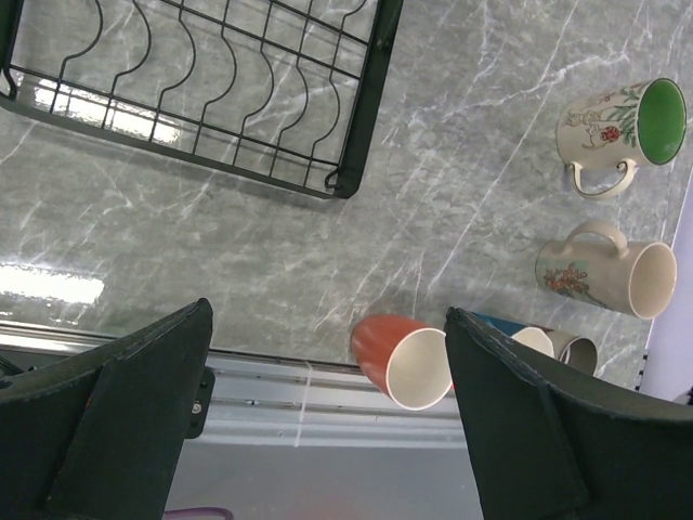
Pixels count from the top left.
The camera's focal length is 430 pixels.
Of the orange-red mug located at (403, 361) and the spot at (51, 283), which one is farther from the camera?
The orange-red mug located at (403, 361) sits farther back.
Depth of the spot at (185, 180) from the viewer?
Maybe 39.0 cm.
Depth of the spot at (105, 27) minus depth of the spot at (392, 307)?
Something like -15.6 cm.
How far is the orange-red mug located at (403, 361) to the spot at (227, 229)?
23.5 cm or so.
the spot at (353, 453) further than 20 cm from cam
Yes
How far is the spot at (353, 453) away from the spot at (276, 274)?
Around 23.9 cm, point to point.
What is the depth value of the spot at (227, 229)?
It's 41.2 cm away.
